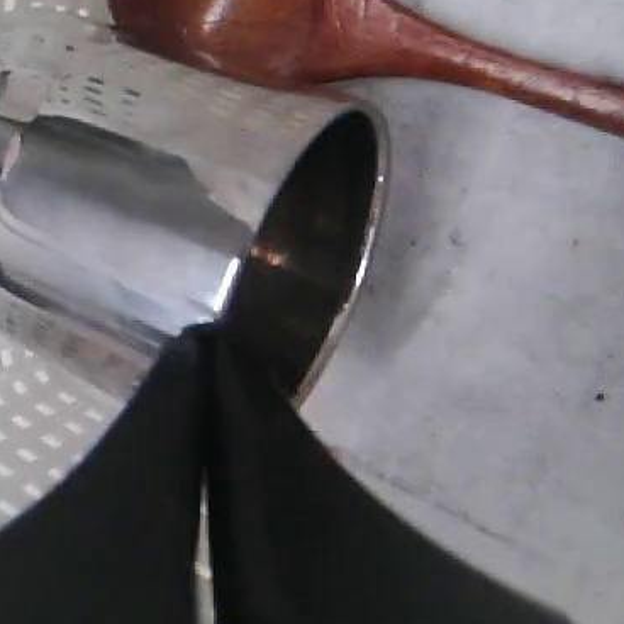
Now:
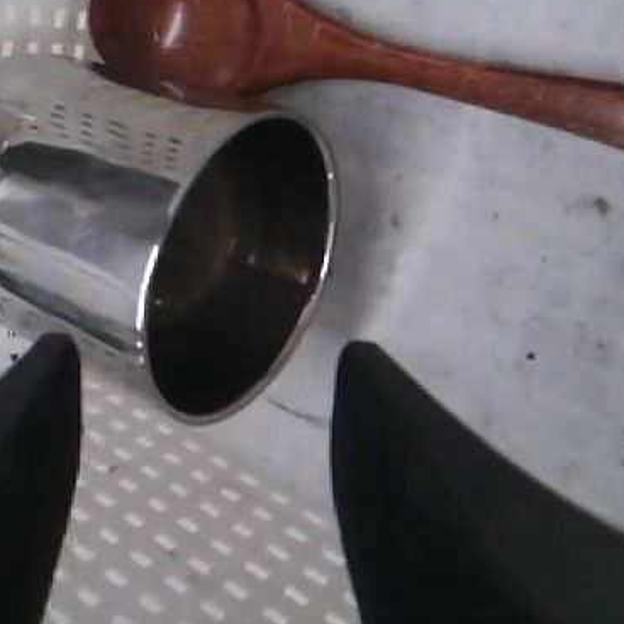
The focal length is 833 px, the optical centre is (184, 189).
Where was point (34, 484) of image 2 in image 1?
on the gripper
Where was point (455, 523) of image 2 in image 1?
on the gripper
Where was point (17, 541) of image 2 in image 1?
on the gripper
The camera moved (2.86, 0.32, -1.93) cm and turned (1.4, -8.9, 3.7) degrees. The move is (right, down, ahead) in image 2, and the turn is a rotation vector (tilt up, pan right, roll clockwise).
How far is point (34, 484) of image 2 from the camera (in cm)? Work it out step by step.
Match in image 1: it moves with the camera, so can't triangulate
Depth by eye ≈ 9.3 cm
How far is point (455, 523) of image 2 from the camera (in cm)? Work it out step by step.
Match in image 1: it moves with the camera, so can't triangulate
Depth by eye ≈ 7.3 cm
